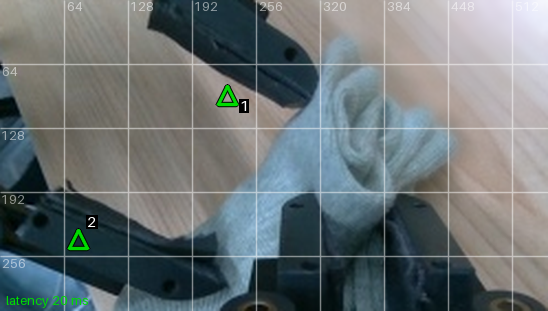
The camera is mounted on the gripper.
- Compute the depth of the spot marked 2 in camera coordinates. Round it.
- That's 4 inches.
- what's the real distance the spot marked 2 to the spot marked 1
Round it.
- I get 3 inches.
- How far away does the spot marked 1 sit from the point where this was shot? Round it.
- 6 inches from the camera.
